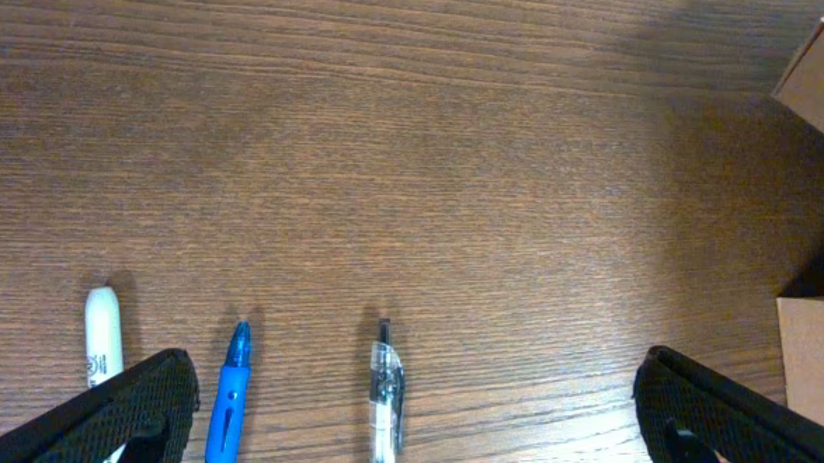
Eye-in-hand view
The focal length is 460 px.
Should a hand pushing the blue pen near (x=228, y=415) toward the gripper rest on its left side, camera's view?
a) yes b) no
a
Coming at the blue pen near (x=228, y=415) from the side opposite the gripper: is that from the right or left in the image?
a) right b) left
b
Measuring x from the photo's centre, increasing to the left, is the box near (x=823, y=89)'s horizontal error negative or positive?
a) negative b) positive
a
